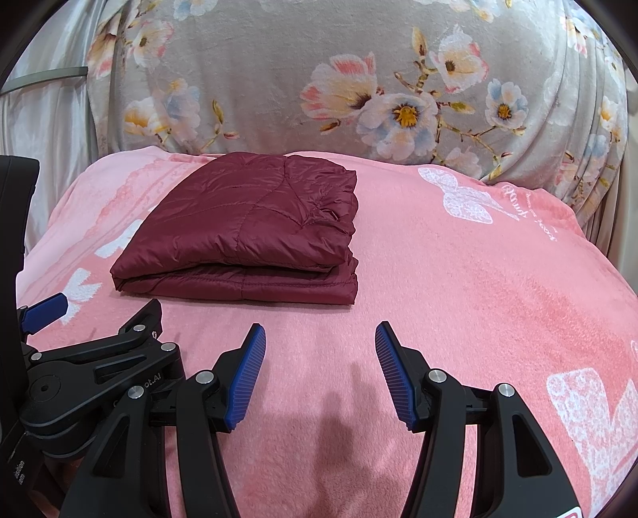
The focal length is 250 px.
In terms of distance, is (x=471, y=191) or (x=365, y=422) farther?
(x=471, y=191)

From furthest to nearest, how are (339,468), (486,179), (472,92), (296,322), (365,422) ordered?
1. (486,179)
2. (472,92)
3. (296,322)
4. (365,422)
5. (339,468)

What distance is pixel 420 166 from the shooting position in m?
0.601

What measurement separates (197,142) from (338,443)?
734 millimetres

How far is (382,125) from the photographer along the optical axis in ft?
1.770

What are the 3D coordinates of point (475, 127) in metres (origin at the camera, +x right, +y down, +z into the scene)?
(0.426, -0.382, 0.496)

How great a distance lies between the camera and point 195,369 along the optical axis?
0.152 meters

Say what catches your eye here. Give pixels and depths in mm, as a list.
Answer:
- pink blanket (479, 299): 221 mm

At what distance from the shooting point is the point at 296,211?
0.733 ft

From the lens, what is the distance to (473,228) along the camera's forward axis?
1.191ft

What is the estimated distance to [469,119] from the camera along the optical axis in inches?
19.04

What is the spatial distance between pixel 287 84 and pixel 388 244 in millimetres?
451

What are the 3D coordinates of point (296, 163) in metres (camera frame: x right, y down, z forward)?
(-0.033, -0.140, 0.315)

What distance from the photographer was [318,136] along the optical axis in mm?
569

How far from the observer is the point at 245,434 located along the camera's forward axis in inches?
4.63

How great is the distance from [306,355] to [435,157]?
2.150 ft

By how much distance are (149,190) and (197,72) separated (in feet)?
1.067

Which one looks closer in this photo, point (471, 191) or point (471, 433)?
point (471, 433)
